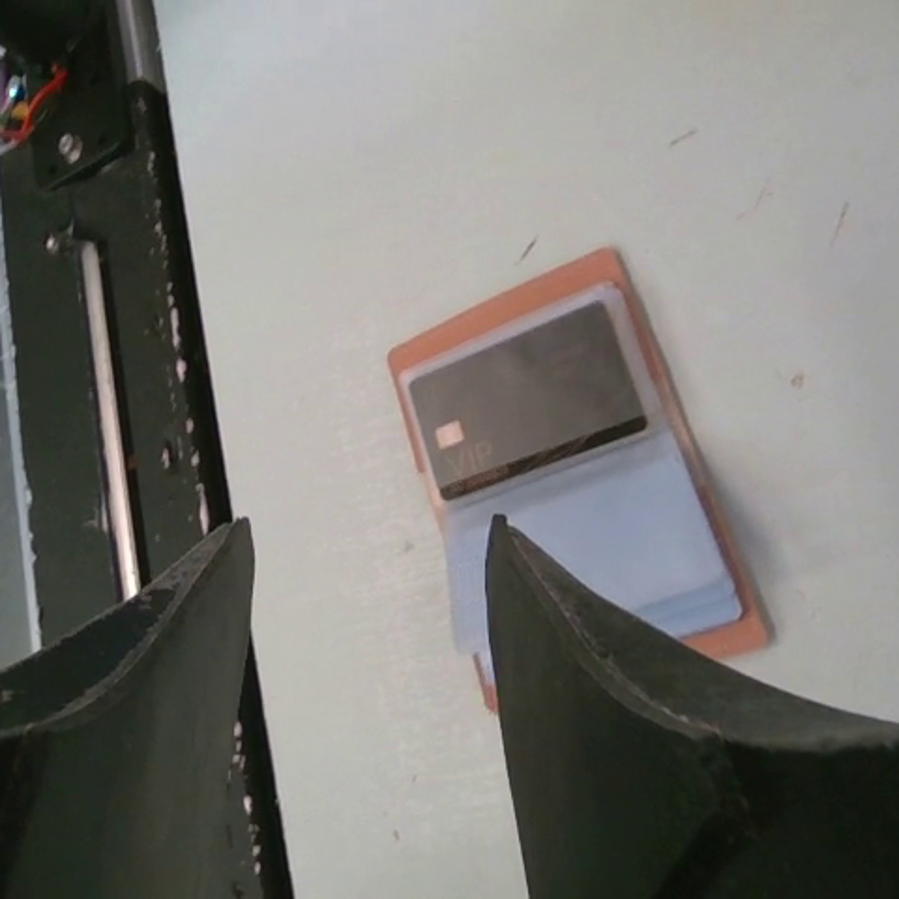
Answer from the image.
* **the black credit card at 530,401 longest visible dimension:** 86 mm
* **the black credit card at 530,401 width across:** 52 mm
* **the black credit card at 530,401 camera depth:** 315 mm
